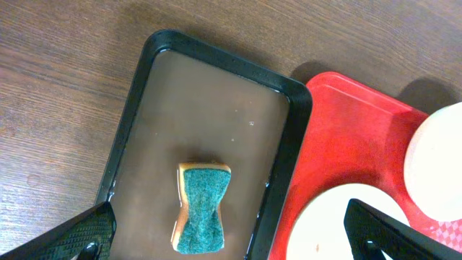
Out of the white plate at x=318, y=240 and the sponge at x=198, y=237, the one positioned closer to the gripper's fingertips is the sponge.
To bring the red tray at x=363, y=125 to the horizontal middle of the image, push it to the left.
Along the image's vertical axis, the sponge at x=198, y=237 is displaced from the red tray at x=363, y=125 in this direction: down.
